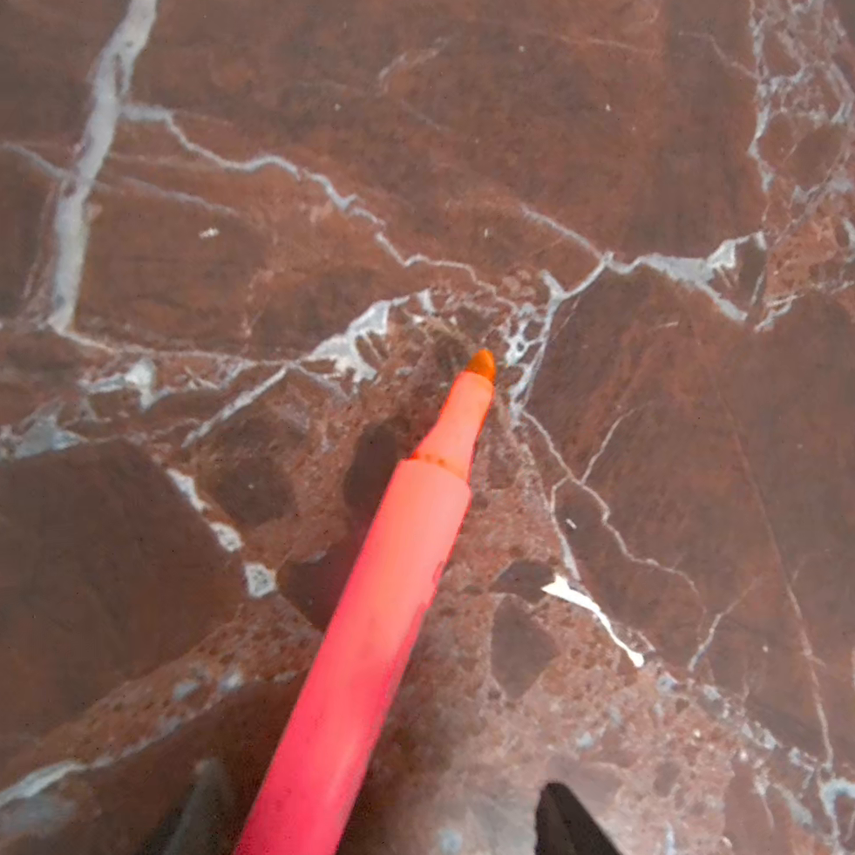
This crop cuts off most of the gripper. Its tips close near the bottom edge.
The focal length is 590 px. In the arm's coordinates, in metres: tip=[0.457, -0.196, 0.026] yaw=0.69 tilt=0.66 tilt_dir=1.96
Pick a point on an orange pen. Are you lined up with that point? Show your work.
Orange pen: pixel (302, 806)
Spot straight below the gripper: (355, 791)
Gap right in the picture: about -0.012 m
Gap up in the picture: about 0.003 m
Picture right, in the arm's axes = (cos(yaw), sin(yaw)) = (cos(0.69), sin(0.69)) = (0.771, 0.637)
Picture up, in the arm's axes = (-sin(yaw), cos(yaw)) = (-0.637, 0.771)
Move = gap right * picture right + gap up * picture up = -0.012 * (0.771, 0.637) + 0.003 * (-0.637, 0.771) = (-0.011, -0.005) m
Target = tip + move = (0.457, -0.196) + (-0.011, -0.005) = (0.446, -0.201) m
Distance to move = sqrt((-0.011)^2 + (-0.005)^2) = 0.012 m
Lined up (within 0.02 m)? 0.012 < 0.02, so yes
